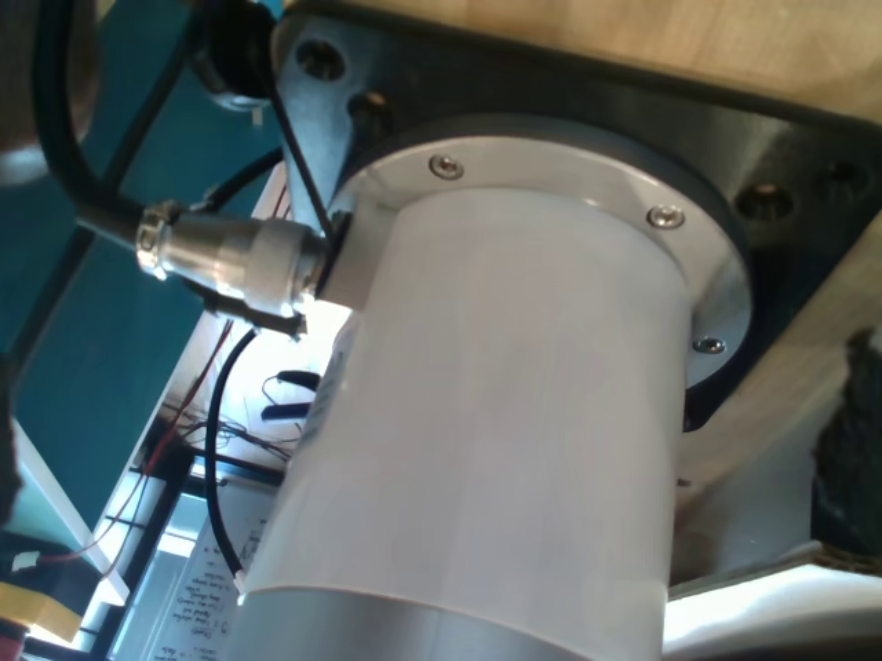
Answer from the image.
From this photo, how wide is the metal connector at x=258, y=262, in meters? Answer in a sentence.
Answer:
The width across the metal connector at x=258, y=262 works out to 0.020 m.
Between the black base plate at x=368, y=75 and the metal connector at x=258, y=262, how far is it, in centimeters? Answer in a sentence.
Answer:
Taking depth into account, the metal connector at x=258, y=262 and the black base plate at x=368, y=75 are 5.5 cm apart.
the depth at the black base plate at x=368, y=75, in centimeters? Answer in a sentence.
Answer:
Looking through the camera, the black base plate at x=368, y=75 is about 20.1 cm away.
